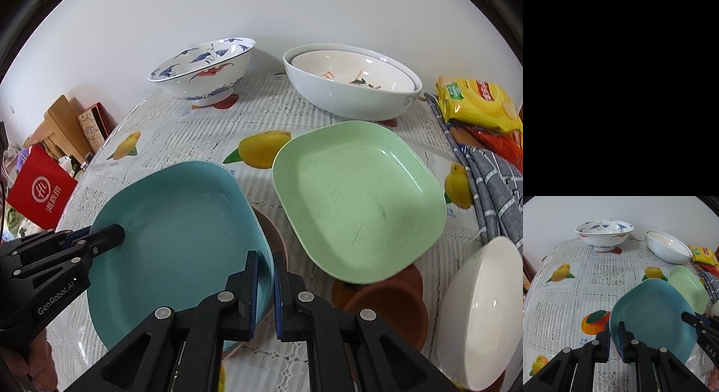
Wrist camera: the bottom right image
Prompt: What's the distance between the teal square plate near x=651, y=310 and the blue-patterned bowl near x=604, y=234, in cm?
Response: 19.0

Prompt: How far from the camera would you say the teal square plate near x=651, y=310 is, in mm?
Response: 146

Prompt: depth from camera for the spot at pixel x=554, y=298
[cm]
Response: 16.5

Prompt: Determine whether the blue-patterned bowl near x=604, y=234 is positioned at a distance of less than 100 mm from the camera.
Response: Nope

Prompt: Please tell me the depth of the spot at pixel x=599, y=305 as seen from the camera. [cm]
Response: 17.1

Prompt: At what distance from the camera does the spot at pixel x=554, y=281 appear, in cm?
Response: 18.9

